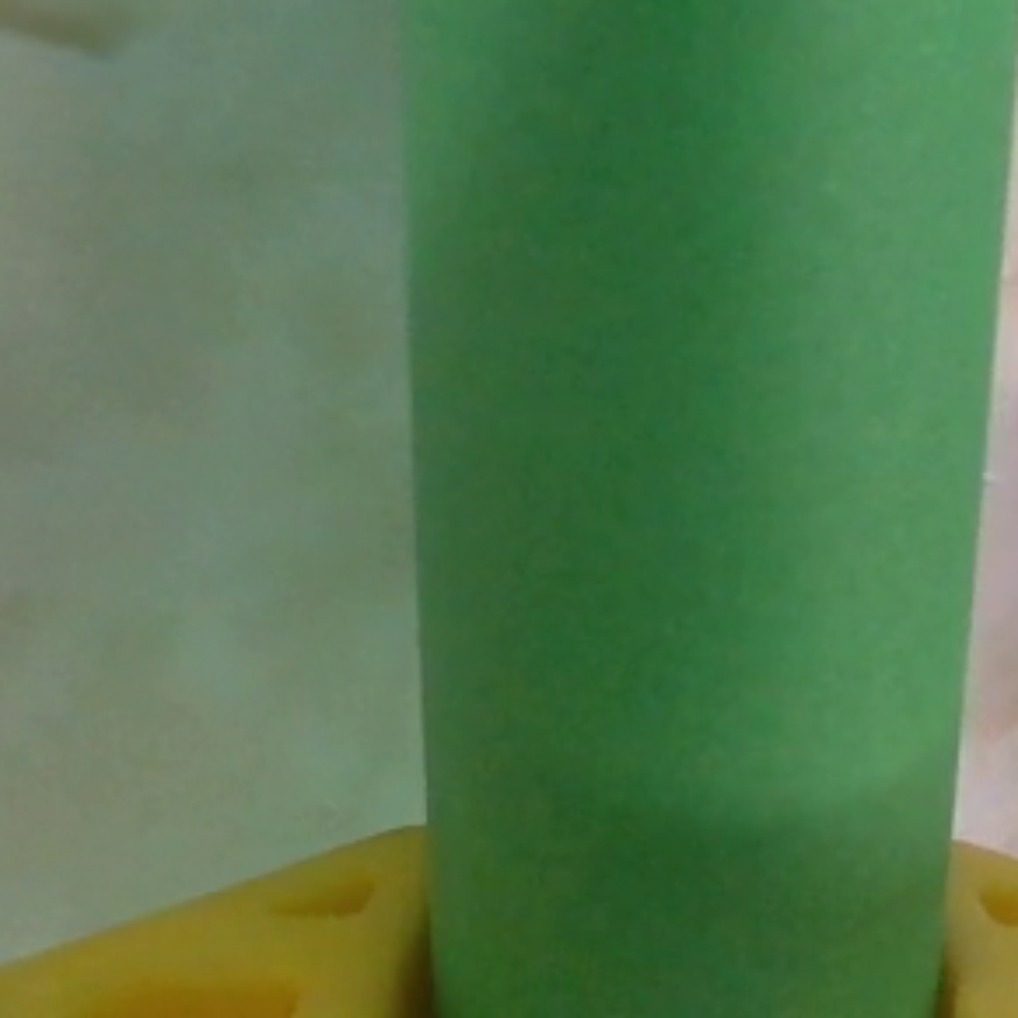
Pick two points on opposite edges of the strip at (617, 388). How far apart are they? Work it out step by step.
True size ≈ 3.1 cm
Edge pixels: (414, 388), (988, 388)
Size in pixels = 988 − 414 = 574 px
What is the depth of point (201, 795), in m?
0.12
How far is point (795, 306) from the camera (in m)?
0.07
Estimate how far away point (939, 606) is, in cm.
7.7
